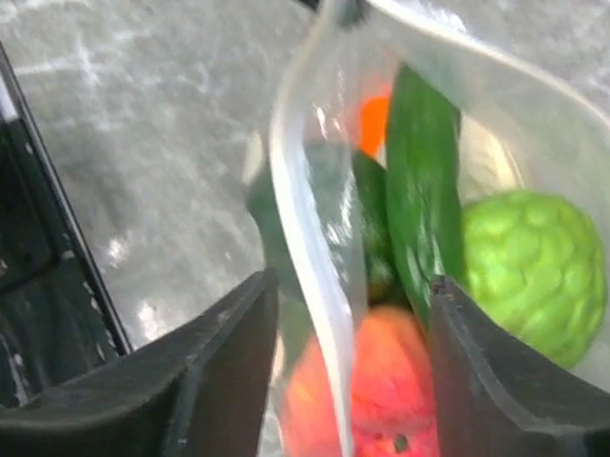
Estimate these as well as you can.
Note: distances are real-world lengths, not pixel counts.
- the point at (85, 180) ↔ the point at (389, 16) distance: 31.0 centimeters
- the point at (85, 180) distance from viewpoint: 44.9 centimeters
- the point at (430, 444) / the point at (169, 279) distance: 23.4 centimeters
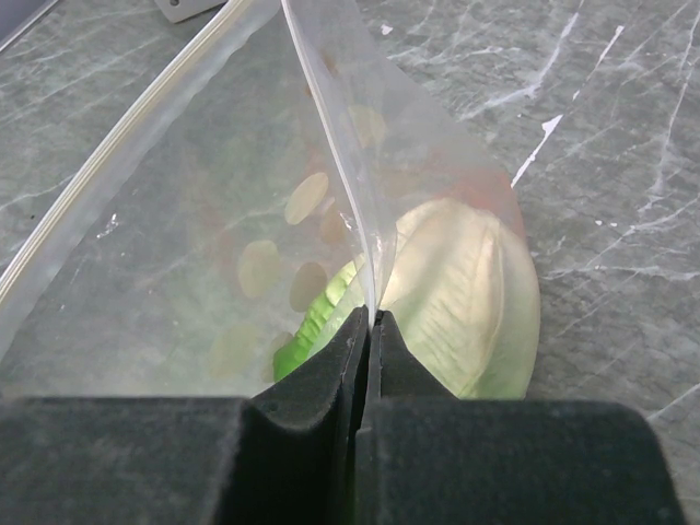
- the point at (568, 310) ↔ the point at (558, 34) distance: 25.0 centimeters
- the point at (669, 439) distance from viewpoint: 28.1 centimeters
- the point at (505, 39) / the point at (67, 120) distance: 41.0 centimeters
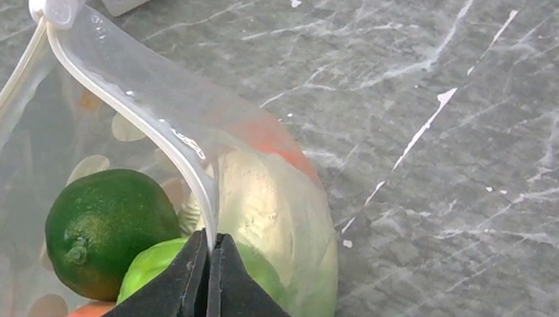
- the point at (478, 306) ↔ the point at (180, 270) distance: 30.5 centimeters
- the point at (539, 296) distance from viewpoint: 35.1 centimeters
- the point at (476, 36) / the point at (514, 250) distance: 20.6 centimeters
